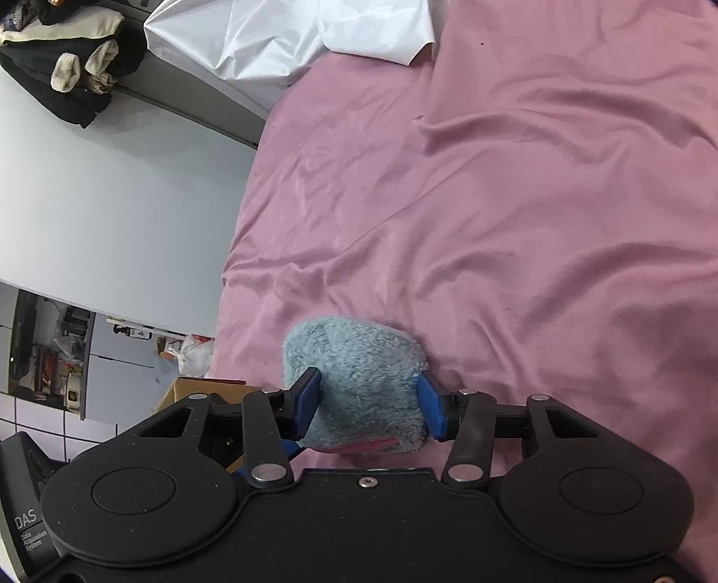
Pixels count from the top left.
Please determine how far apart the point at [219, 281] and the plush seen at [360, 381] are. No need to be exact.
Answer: Around 131 cm
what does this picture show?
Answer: a black gripper with blue fingertips is holding a fuzzy blue-grey object over a wrinkled pink sheet.
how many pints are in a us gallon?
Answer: there are 8 pints in a us gallon.
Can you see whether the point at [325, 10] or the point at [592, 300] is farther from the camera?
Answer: The point at [325, 10]
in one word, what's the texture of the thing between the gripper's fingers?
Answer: fuzzy
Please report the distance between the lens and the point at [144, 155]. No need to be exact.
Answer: Around 104 cm
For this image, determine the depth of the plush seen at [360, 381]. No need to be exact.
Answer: Around 13 cm
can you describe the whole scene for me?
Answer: a black two-fingered gripper is at the bottom, with a soft, fluffy item between its fingertips and rumpled pink fabric filling most of the view. off to the left there's a plain pale surface, some shelves with assorted things on them, a cardboard box and a bit of tiled floor. some dark and cream clothing or fabric is in the top left corner, and a shiny white sheet or bag lies along the top.
